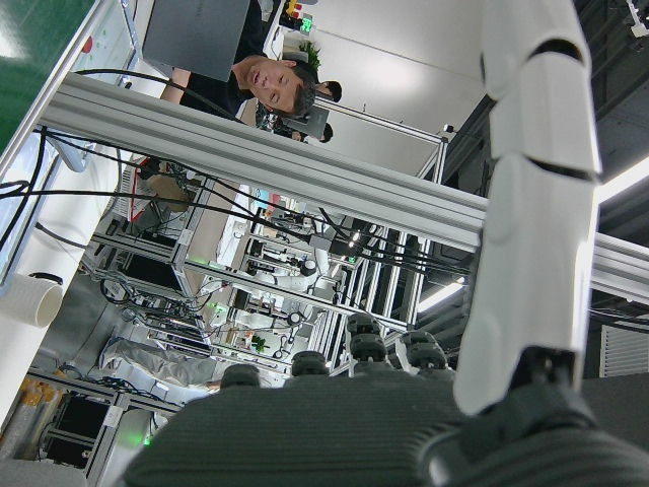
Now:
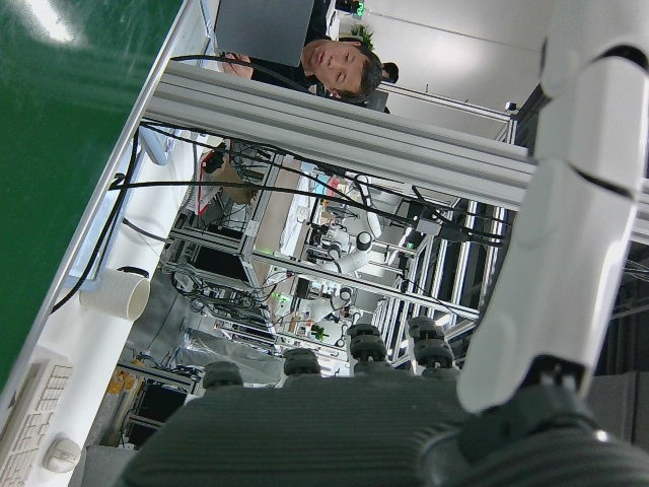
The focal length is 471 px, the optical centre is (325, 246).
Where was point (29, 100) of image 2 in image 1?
out of view
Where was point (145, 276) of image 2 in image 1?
[58, 282]
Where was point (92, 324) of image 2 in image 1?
[0, 331]
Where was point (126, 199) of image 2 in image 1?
[35, 205]
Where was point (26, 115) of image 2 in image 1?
out of view
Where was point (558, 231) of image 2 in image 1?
moved
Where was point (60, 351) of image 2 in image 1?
out of view
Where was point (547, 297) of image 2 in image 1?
moved
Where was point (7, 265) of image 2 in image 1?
out of view
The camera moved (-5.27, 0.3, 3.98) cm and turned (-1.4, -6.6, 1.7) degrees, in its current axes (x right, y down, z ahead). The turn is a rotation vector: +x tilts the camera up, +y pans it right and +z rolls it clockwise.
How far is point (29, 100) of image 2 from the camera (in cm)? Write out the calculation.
Same point in image 1: out of view, so can't triangulate
Depth ≈ 22.1 cm
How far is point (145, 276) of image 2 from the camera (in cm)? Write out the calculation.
Same point in image 1: (58, 282)
Lens distortion: small
Without the rotation = (58, 282) rotated by (1.4, 6.6, -1.7) degrees = (127, 275)
Disparity in x = 127 − 145 = -18 px
Pixels from centre = 127 − 325 = -198 px
Depth = (focal length × move right − pixels from centre × move ahead) ÷ disparity = (471 × (-5.27) − (-198) × 3.98) ÷ (-18) = (-2482.17 − (-788.04)) ÷ (-18) = -1694.13 ÷ (-18) = 94.1 cm
